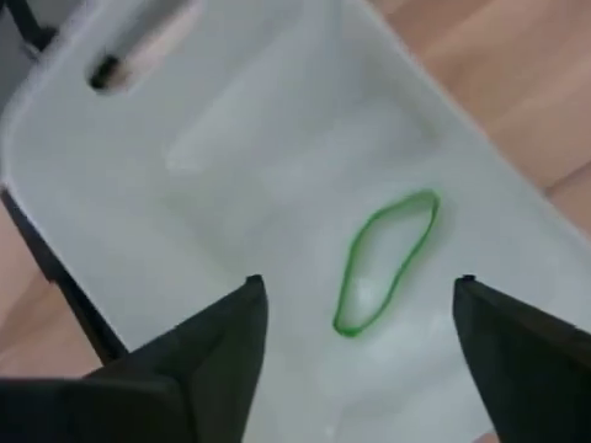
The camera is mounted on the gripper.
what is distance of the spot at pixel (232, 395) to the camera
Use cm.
8.0 centimetres
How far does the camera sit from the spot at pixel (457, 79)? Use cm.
17.6 centimetres
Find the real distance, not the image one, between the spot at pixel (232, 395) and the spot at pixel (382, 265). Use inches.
4.9 inches
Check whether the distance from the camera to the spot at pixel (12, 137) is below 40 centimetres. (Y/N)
Y
